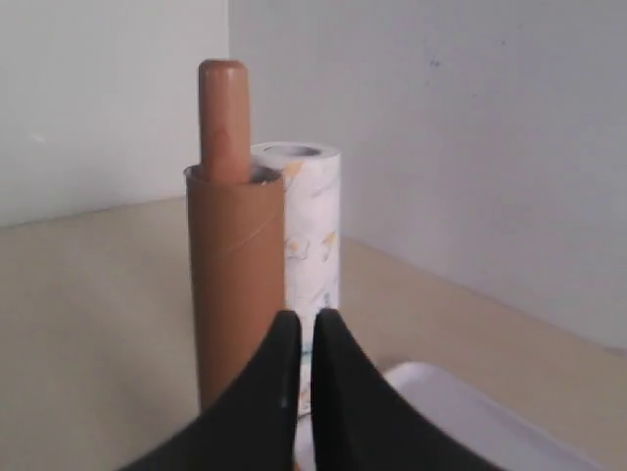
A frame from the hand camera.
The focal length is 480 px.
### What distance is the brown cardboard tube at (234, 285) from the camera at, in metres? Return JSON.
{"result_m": 0.240}

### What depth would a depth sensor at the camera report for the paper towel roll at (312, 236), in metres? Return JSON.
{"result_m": 0.400}

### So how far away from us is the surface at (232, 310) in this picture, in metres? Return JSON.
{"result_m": 0.244}

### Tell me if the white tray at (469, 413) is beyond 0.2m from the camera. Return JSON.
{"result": true}

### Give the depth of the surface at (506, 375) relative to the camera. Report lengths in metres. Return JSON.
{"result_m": 0.530}

